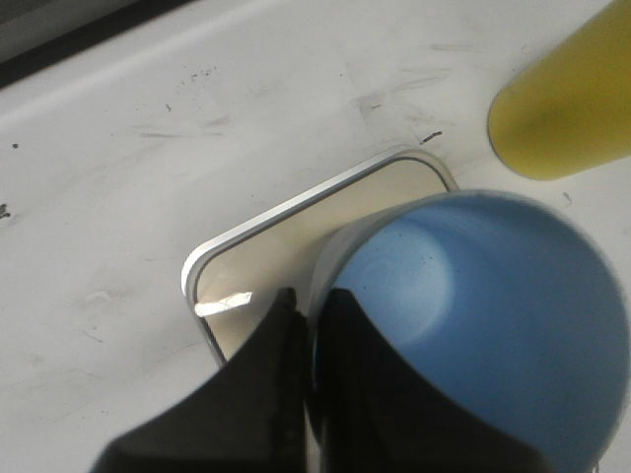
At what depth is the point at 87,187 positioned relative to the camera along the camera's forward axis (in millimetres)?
261

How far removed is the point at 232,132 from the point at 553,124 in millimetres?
165

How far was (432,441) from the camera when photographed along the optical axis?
0.061 metres

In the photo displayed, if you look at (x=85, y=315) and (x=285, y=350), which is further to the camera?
(x=85, y=315)

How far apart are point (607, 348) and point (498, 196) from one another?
0.184ft

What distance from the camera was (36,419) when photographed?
24.4 centimetres

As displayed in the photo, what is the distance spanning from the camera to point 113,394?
24.9 centimetres

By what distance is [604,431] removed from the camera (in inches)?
5.27

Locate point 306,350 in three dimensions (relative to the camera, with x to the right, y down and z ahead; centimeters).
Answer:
(-0.2, 2.9, 10.3)

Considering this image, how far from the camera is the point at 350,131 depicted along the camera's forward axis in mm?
277

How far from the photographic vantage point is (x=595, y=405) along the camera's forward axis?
13.9 centimetres

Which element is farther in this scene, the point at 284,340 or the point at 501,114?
the point at 501,114

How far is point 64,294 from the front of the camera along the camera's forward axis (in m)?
0.253

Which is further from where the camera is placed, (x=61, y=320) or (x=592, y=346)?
(x=61, y=320)

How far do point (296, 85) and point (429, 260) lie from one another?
0.142 m

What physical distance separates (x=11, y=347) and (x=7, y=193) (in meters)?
0.079

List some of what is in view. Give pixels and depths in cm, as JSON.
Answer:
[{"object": "scale", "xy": [287, 256], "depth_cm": 22.6}, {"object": "cup", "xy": [482, 325], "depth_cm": 17.3}]

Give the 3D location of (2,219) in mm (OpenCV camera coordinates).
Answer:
(-164, 2, 255)
